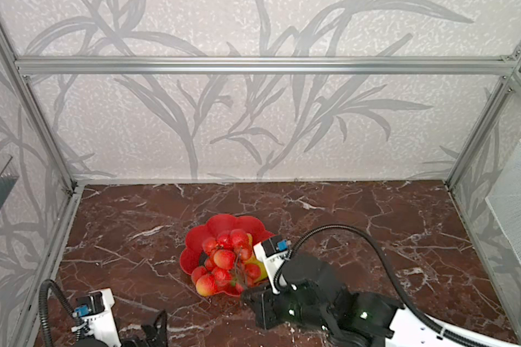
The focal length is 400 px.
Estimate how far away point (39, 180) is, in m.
1.121
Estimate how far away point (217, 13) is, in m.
0.895
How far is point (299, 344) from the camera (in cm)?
91.6
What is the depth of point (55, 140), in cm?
113.1
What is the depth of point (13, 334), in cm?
98.0
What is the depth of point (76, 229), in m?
1.129
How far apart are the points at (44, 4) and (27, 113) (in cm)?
28.3
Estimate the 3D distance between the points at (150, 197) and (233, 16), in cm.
55.8
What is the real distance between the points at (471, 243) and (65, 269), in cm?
110.1
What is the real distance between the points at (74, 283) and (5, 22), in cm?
61.7
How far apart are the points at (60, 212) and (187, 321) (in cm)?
57.0
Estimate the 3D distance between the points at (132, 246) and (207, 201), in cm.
25.6
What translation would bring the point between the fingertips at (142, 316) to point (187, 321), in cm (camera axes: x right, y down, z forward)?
4.7, 6.9, 23.6
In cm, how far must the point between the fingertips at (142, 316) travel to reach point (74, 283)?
38.6
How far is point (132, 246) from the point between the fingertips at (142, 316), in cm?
40.4
